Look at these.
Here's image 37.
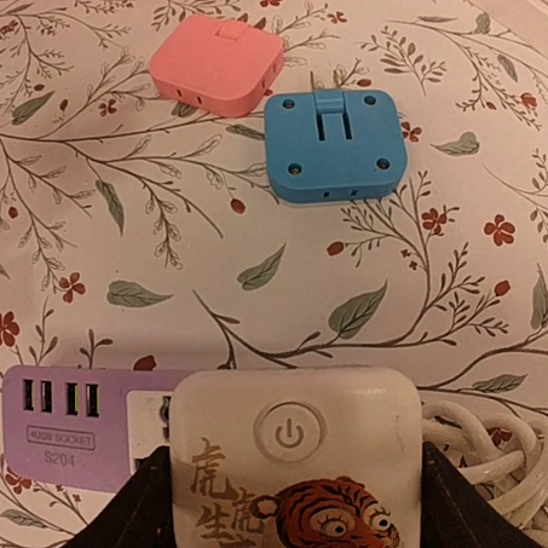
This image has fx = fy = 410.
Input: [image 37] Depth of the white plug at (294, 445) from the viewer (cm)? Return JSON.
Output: {"value_cm": 8}
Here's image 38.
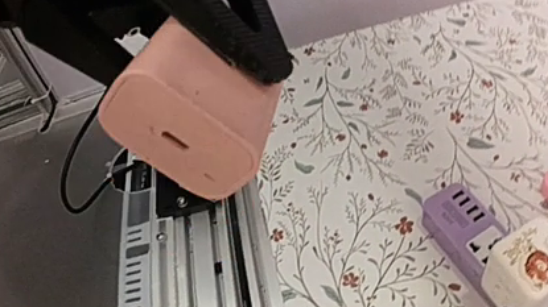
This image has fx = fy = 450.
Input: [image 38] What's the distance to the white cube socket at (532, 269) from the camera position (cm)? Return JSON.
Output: {"value_cm": 27}
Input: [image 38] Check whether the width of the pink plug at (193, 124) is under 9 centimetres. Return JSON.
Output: {"value": true}
